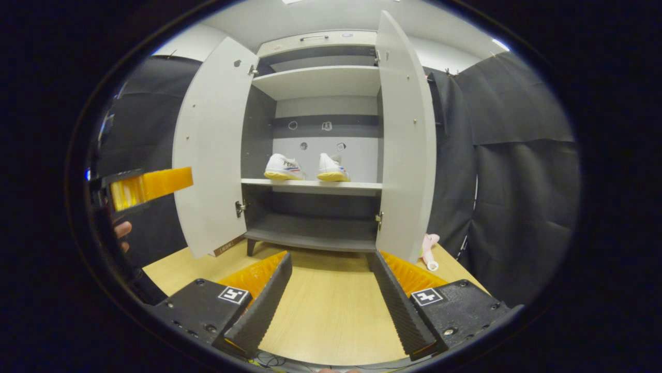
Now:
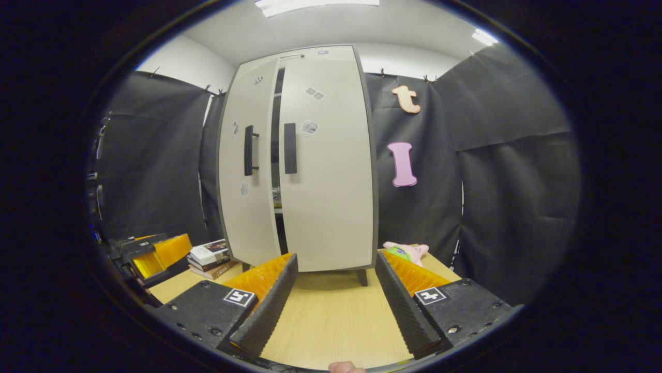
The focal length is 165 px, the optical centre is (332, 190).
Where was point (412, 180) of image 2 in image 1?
hidden
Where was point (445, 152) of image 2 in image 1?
[463, 144]
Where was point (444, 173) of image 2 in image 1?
[460, 165]
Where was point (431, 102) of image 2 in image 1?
[452, 95]
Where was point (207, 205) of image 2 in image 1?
hidden
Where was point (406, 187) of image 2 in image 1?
hidden
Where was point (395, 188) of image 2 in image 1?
hidden
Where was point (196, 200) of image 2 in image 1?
hidden
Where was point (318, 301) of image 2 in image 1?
[324, 283]
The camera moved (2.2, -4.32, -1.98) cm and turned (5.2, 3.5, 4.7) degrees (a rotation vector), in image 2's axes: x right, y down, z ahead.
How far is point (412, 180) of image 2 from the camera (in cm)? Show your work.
Same point in image 1: hidden, so can't triangulate
Estimated depth ≈ 93.4 cm
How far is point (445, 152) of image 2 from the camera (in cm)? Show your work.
Same point in image 1: (463, 144)
Lens distortion: too large to triangulate
Estimated depth ≈ 90.6 cm
